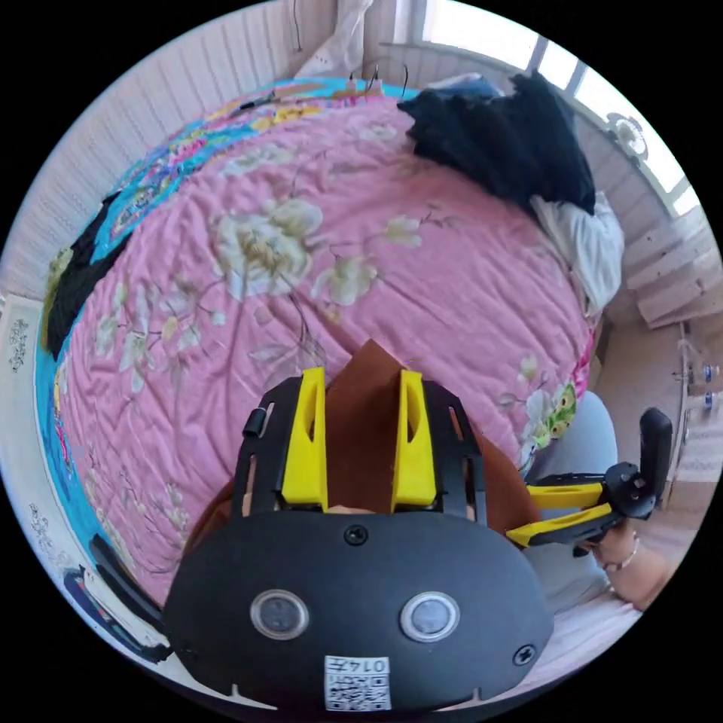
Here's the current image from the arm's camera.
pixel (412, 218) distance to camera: 24.4 cm
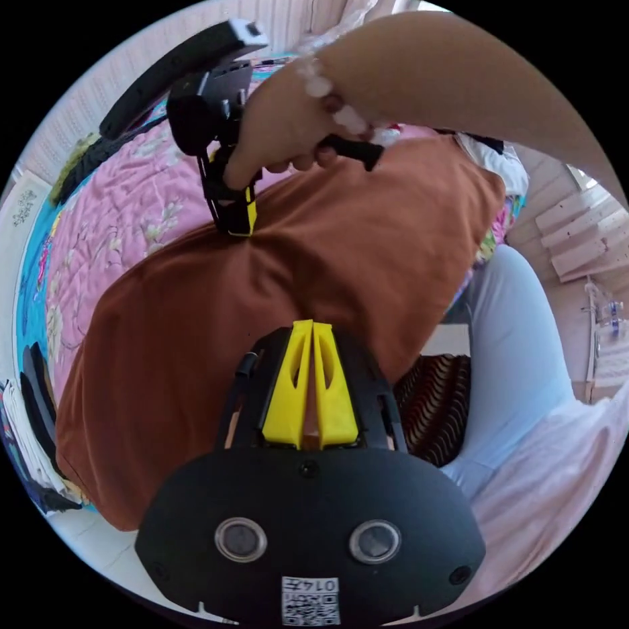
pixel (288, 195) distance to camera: 20.9 cm
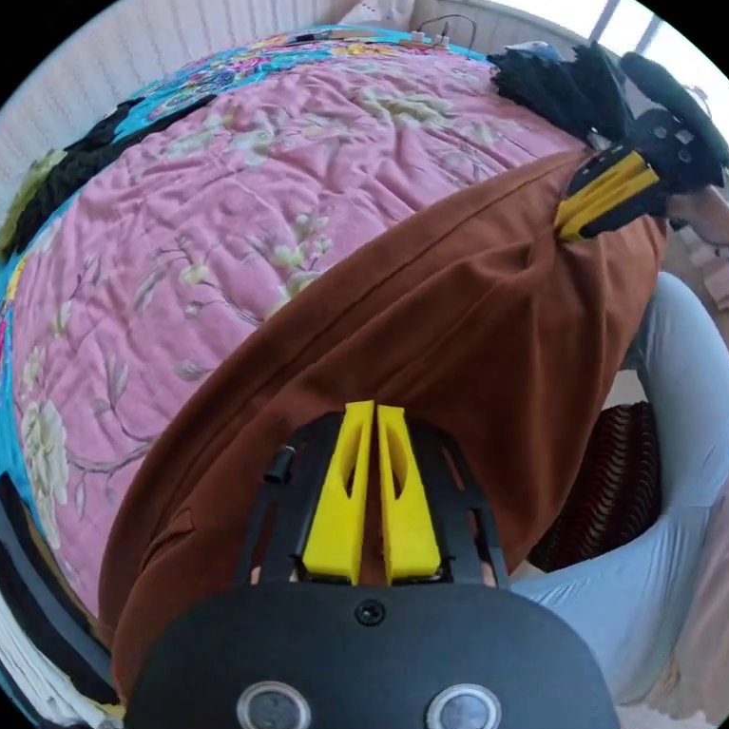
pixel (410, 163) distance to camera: 28.3 cm
